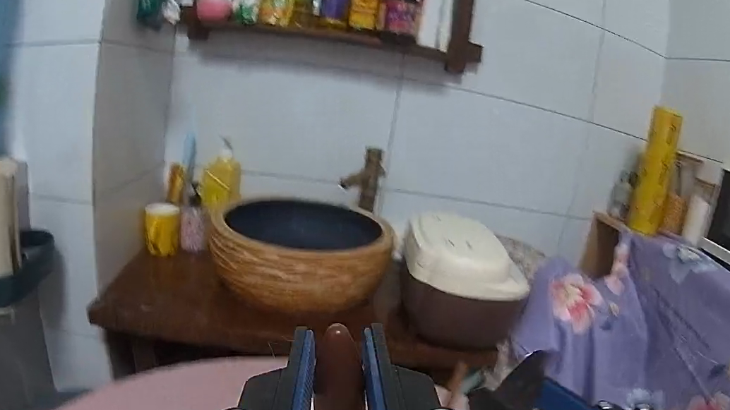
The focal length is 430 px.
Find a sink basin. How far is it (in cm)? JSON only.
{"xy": [281, 252], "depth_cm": 72.3}
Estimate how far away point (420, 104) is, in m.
1.074
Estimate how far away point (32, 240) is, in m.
0.662
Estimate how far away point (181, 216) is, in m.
0.984
